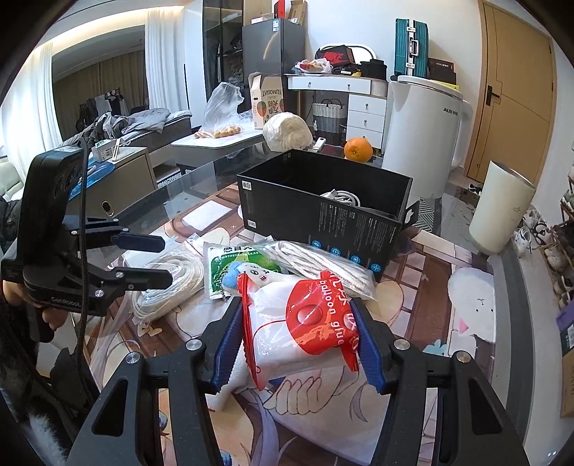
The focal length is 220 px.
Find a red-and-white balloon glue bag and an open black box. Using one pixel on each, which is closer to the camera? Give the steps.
Red-and-white balloon glue bag: pixel (305, 333), depth ≈ 9.2 cm
Open black box: pixel (323, 204), depth ≈ 19.1 cm
Depths: 9.2 < 19.1
Closer: red-and-white balloon glue bag
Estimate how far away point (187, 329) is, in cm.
16.8
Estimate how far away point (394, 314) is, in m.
0.182
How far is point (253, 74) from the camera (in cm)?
92.9
